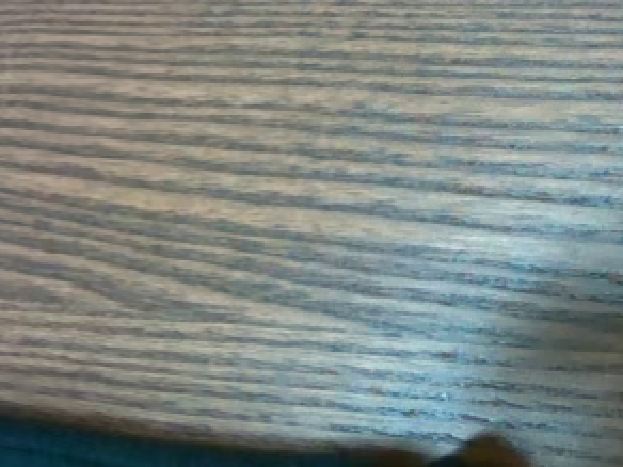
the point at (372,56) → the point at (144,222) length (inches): 2.0
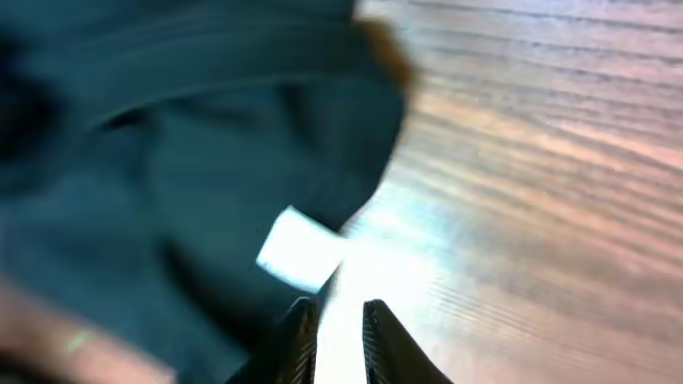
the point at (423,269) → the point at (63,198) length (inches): 8.2
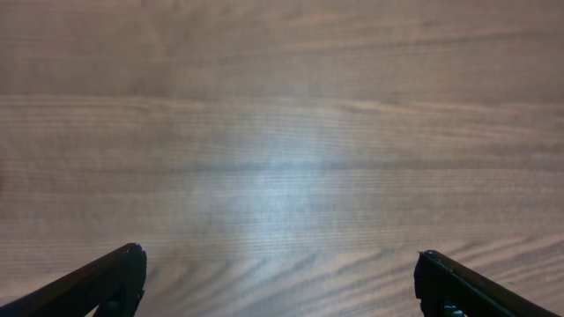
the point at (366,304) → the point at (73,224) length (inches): 10.7
